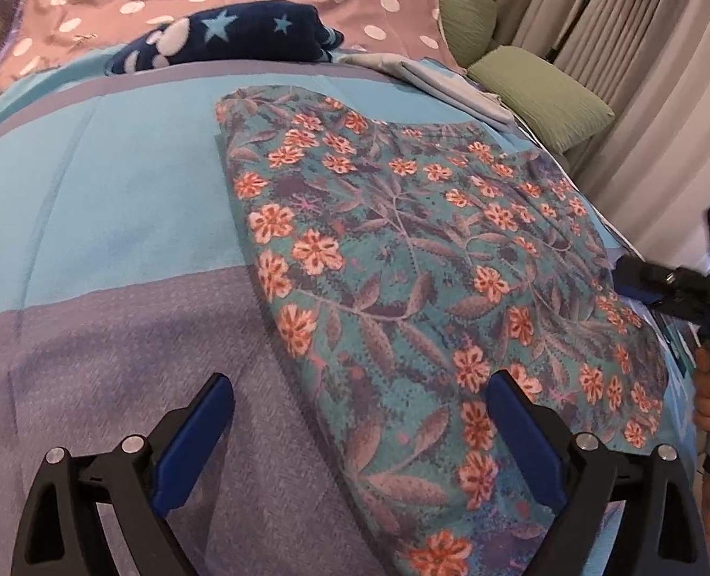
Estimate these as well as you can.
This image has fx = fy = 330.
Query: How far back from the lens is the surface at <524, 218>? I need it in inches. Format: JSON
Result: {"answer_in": 7.1}
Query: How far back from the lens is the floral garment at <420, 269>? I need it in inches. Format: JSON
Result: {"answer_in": 5.0}
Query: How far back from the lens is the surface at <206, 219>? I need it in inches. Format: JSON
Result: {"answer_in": 5.9}
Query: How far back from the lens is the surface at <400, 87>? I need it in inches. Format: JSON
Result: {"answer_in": 13.9}
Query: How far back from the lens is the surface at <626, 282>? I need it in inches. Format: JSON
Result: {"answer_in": 5.8}
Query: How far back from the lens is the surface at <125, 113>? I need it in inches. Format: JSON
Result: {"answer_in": 7.7}
